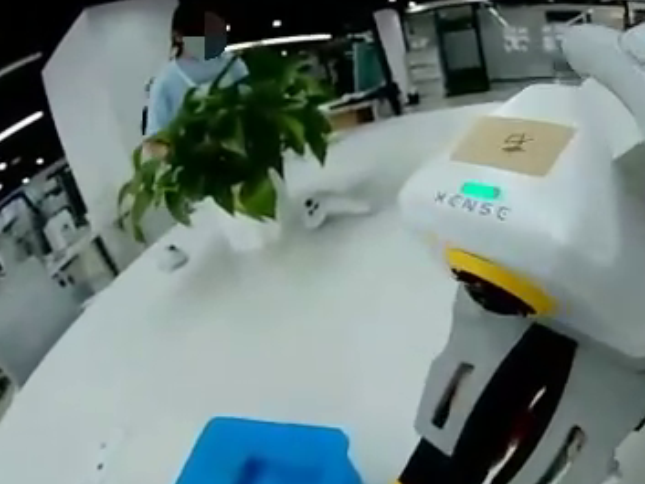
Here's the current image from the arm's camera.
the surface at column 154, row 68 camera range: 274 cm
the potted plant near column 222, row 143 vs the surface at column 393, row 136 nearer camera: the potted plant near column 222, row 143
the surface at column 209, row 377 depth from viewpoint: 41 cm
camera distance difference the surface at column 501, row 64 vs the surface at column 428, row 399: 433 cm
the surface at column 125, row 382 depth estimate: 48 cm
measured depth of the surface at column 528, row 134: 7 cm
